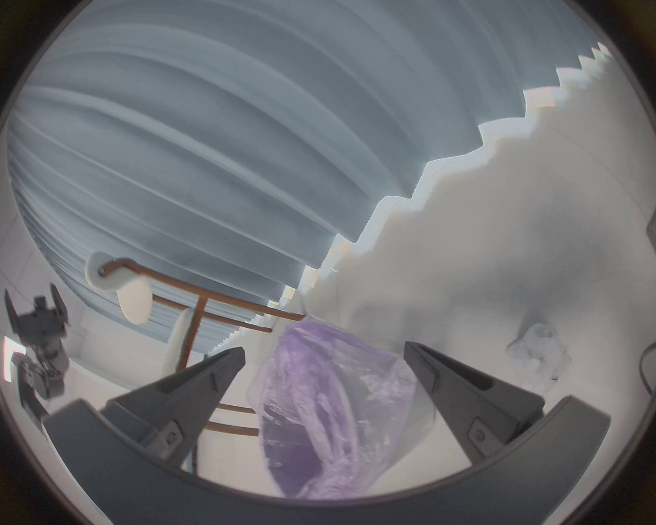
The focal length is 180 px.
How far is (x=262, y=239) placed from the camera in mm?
552

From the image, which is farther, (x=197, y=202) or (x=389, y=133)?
(x=197, y=202)

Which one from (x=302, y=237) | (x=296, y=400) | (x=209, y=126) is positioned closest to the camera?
(x=296, y=400)

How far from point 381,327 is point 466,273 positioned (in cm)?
23.2

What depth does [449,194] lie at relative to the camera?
0.38 meters

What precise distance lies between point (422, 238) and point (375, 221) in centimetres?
20.9

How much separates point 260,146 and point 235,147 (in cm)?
5.8

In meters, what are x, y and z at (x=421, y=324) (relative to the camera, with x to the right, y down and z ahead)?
(0.199, 0.129, 0.337)

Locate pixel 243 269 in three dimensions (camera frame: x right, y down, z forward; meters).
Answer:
(-0.390, 0.032, 0.779)

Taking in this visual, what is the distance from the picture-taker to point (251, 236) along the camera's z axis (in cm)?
53.5

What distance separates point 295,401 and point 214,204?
1.729 ft

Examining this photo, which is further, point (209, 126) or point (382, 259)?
point (382, 259)

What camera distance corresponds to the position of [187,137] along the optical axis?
0.27 m

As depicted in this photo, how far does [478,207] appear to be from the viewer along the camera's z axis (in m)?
0.30

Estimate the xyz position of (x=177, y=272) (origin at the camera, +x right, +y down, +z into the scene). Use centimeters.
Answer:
(-73.1, 4.5, 70.3)

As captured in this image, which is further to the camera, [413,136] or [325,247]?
[325,247]

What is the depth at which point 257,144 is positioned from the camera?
35.0 cm

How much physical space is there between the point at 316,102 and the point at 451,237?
0.40 meters

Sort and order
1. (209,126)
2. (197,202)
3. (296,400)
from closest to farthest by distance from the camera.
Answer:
(296,400), (209,126), (197,202)

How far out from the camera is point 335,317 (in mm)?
561

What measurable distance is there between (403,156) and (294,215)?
0.38 m

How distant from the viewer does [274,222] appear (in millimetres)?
554

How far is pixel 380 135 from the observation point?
1.146ft
